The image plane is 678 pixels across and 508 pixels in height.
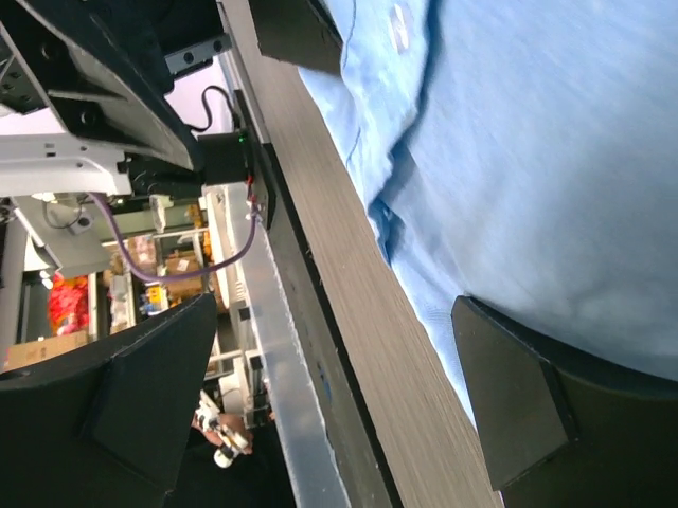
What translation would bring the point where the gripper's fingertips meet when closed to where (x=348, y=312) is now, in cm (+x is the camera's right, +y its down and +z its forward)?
(0.8, 2.4, 14.7)

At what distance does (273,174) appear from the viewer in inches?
17.85

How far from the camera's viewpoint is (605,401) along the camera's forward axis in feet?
0.211

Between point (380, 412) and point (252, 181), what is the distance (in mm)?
346

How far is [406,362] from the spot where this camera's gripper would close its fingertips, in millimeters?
90

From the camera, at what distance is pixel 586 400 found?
0.228ft

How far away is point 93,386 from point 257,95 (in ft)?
1.424

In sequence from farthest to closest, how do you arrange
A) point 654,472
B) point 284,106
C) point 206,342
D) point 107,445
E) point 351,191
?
point 284,106 → point 351,191 → point 206,342 → point 107,445 → point 654,472

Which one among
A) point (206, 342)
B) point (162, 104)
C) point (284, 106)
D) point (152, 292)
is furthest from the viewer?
point (152, 292)

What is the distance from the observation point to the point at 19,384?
64 millimetres

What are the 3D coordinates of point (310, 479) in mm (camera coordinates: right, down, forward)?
(-40, 305, 554)

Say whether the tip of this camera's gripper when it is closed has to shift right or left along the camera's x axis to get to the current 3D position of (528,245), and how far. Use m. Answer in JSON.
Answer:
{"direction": "right", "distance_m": 0.057}

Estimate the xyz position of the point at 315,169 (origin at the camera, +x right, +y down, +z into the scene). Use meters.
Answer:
(-0.019, -0.063, 0.310)

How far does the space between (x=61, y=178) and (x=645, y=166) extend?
1.607ft

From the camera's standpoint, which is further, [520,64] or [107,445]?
[520,64]

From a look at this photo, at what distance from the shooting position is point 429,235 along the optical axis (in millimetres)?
163

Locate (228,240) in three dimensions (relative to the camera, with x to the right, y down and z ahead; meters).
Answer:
(-0.318, -0.036, 1.174)

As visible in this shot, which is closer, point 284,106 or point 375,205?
point 375,205

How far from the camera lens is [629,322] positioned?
98 mm

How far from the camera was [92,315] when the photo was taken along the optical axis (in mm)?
3919

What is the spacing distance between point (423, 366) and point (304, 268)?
211 mm

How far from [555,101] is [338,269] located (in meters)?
0.211

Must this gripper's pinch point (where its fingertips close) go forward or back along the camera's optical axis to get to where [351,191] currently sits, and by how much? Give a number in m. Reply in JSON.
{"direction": "forward", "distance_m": 0.102}

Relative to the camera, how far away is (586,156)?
0.098m

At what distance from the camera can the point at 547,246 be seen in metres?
0.113

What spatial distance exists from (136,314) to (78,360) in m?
4.515

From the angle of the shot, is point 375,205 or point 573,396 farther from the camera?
point 375,205
